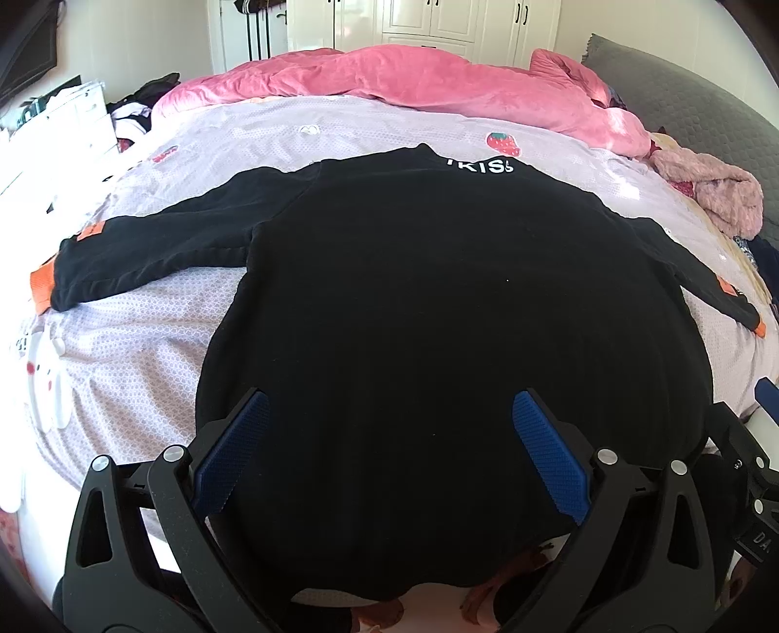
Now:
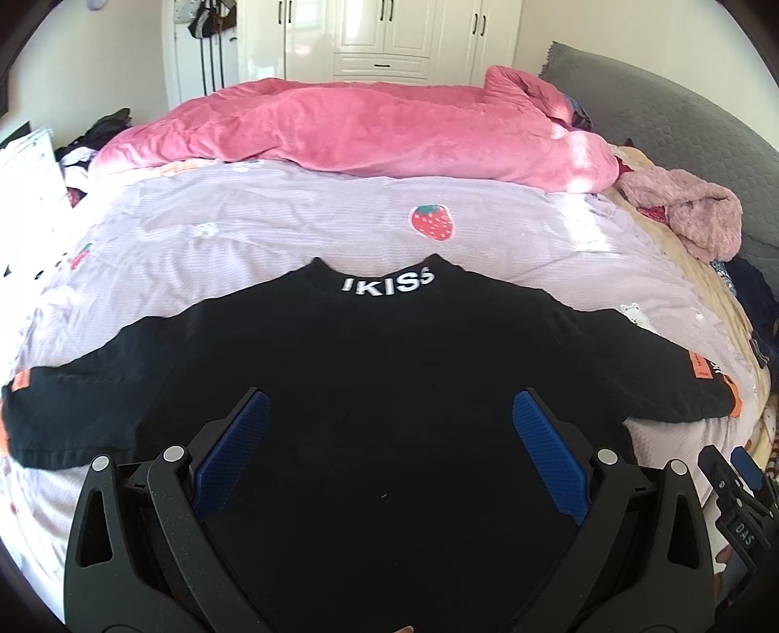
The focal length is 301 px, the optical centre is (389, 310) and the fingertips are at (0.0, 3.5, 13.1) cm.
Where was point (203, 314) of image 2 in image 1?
[324, 168]
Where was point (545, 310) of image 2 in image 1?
[596, 206]
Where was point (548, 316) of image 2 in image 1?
[601, 206]
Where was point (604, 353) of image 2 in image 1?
[645, 240]
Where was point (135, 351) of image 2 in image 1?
[252, 186]
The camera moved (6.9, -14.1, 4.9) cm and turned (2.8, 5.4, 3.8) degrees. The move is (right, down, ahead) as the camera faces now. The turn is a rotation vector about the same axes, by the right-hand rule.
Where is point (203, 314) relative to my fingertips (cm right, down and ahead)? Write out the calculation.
In image 1: (324, 168)
Lens distortion: too large to triangulate
Depth ≈ 24.8 cm
Right of the camera ≈ -17.8 cm
Down from the camera ≈ 0.4 cm
Offset = (right, down, depth) - fingertips = (-17.8, 0.4, 24.8) - (0.0, 3.5, 13.1) = (-17.8, -3.1, 11.7) cm
Would closing now pinch that exact spot? no
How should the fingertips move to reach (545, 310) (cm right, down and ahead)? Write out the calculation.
In image 1: (596, 206)
Lens distortion: too large to triangulate
Depth ≈ 28.2 cm
Right of the camera ≈ 16.2 cm
Down from the camera ≈ 0.0 cm
Offset = (right, down, depth) - fingertips = (16.2, 0.0, 28.2) - (0.0, 3.5, 13.1) = (16.2, -3.5, 15.1) cm
Would closing now pinch that exact spot? no
